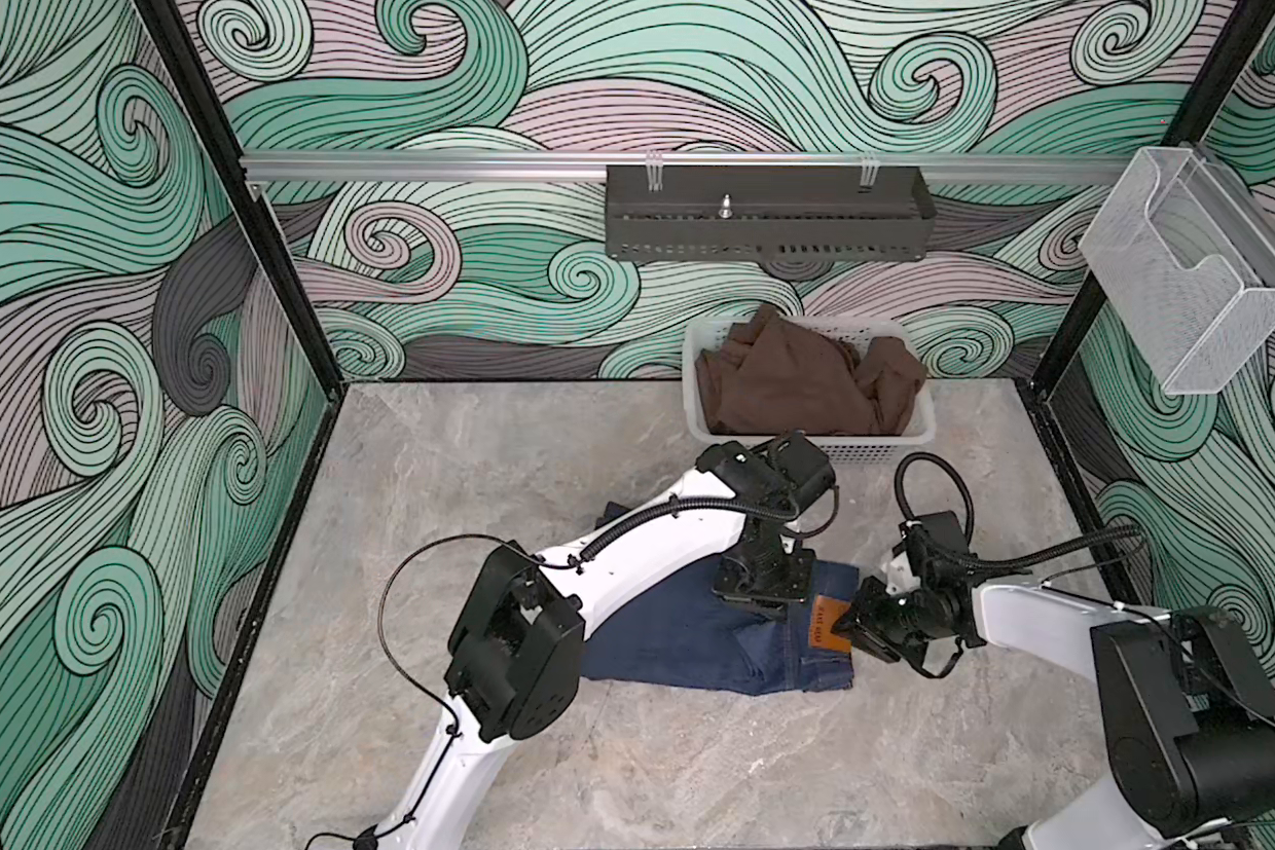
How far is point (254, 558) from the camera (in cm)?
104.8
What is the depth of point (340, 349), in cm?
124.2
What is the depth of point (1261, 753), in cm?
46.1
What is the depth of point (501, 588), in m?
0.542
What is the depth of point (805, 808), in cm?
82.0
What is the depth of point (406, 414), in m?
1.210
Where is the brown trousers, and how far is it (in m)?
(772, 373), 1.135 m
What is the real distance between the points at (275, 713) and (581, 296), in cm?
70.5
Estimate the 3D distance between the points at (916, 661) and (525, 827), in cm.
47.3
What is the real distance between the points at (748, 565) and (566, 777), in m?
0.332
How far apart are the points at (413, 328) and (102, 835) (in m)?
0.757
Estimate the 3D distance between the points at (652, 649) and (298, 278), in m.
0.763
